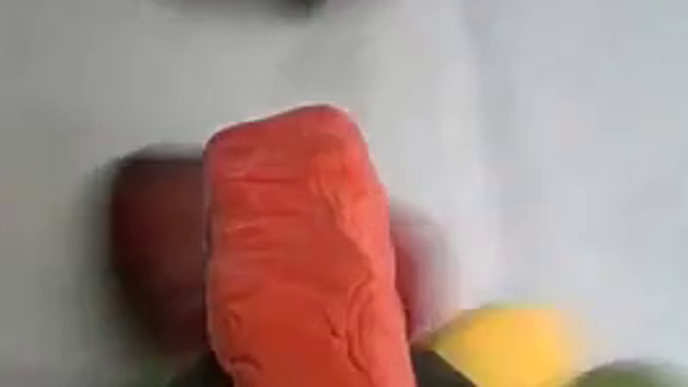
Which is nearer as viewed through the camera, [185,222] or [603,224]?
[185,222]

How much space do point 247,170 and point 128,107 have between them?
0.999ft

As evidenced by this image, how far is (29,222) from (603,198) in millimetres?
255

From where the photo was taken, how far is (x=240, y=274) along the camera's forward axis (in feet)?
0.31

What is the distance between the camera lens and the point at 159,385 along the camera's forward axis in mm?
325

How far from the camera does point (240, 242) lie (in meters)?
0.10

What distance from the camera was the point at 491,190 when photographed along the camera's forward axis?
392 millimetres

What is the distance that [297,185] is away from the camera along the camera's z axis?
4.09 inches

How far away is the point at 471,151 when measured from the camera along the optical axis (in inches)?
15.86

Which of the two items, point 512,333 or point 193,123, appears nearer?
point 512,333

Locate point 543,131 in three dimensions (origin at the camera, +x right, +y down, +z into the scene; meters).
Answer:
(0.092, -0.028, 0.414)

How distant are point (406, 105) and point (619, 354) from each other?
0.15 m

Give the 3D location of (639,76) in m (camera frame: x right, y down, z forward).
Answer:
(0.142, -0.056, 0.437)

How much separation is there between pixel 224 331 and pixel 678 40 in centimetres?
41.3

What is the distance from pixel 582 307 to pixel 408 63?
0.14 meters

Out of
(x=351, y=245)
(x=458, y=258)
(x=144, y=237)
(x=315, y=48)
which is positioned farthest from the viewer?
(x=315, y=48)

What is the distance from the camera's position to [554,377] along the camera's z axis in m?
0.30

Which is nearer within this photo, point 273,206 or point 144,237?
point 273,206

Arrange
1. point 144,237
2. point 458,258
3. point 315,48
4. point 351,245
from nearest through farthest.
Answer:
point 351,245 → point 144,237 → point 458,258 → point 315,48

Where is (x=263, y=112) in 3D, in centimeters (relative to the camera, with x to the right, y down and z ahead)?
(-3.9, -3.7, 40.3)

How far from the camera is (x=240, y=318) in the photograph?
3.58 inches

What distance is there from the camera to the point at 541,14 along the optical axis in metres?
0.45

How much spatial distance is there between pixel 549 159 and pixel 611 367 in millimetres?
116
